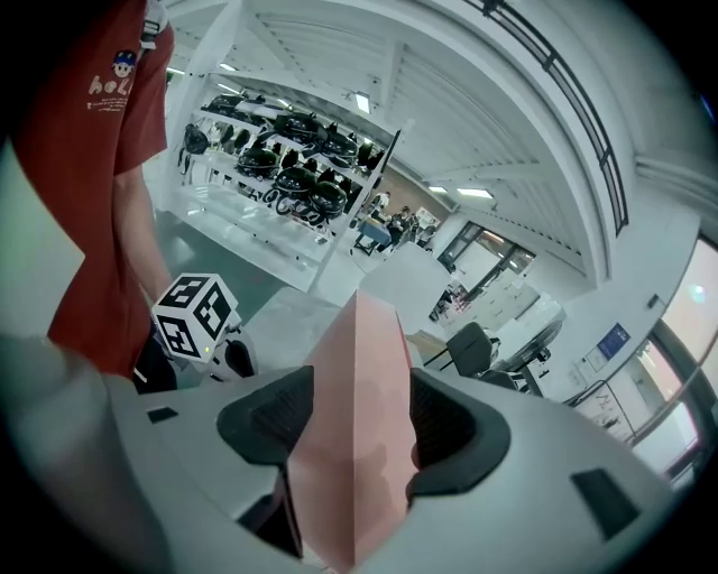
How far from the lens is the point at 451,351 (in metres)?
1.450

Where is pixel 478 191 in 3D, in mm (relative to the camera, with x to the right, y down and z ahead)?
(2126, -1709, 2481)

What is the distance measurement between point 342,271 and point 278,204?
1.889 meters

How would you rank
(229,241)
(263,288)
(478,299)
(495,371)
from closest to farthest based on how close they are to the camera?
(495,371) → (263,288) → (229,241) → (478,299)

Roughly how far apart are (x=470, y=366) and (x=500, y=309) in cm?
201.8

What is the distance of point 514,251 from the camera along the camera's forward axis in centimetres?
329.5

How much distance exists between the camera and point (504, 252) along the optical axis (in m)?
3.570

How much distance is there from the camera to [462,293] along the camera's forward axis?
4359 mm

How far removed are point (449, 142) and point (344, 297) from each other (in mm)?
3226

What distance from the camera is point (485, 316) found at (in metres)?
2.735

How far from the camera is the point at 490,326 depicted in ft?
8.346

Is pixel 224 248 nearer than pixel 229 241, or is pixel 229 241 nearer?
pixel 224 248

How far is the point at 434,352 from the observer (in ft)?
7.656

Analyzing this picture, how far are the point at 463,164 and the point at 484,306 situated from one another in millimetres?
2851

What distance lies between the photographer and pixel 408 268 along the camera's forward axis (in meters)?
0.391

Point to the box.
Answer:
(352,447)

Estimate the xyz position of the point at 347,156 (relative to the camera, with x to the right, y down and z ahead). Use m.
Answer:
(-0.115, -1.049, 1.182)
